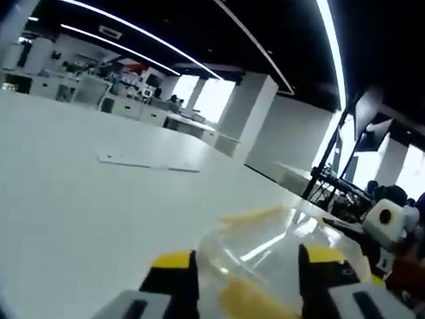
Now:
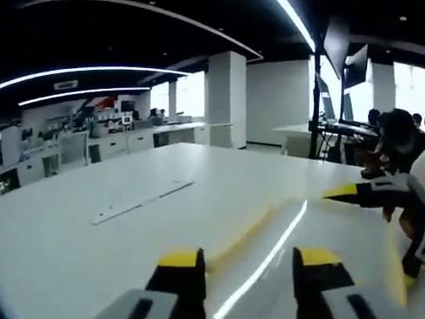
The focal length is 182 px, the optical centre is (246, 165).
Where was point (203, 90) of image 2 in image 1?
[226, 100]
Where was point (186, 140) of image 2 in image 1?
[195, 136]
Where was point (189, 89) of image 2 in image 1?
[214, 93]
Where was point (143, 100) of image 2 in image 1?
[170, 83]
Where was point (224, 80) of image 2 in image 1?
[250, 99]
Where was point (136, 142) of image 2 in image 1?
[148, 117]
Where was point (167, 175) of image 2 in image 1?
[176, 156]
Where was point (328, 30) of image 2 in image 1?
[365, 94]
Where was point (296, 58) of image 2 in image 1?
[323, 107]
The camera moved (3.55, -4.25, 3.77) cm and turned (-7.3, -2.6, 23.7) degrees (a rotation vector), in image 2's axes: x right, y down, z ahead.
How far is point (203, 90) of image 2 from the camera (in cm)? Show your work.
In image 1: (226, 100)
Lens distortion: too large to triangulate
Depth by eye ≈ 516.3 cm
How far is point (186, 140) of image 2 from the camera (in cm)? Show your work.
In image 1: (195, 136)
Lens distortion: small
Corrected for the turn = (195, 136) rotated by (7.3, 2.6, -23.7) degrees = (191, 135)
Shift in x = 191 - 186 = 5 px, too small to triangulate
Depth by eye ≈ 302.7 cm
